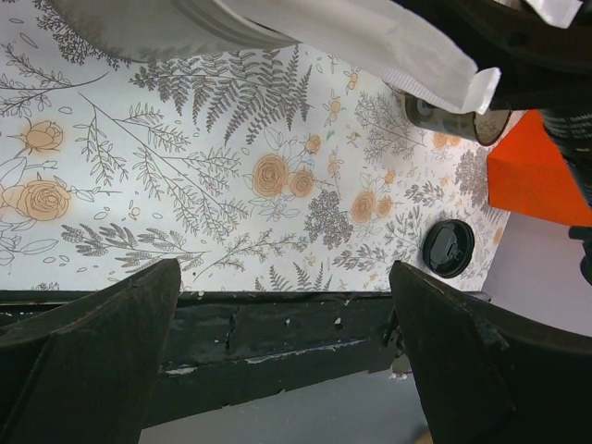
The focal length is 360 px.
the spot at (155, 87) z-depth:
25 cm
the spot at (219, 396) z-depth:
37 cm
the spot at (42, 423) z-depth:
7 cm
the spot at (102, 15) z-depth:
18 cm
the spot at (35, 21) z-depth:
20 cm
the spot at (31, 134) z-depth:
21 cm
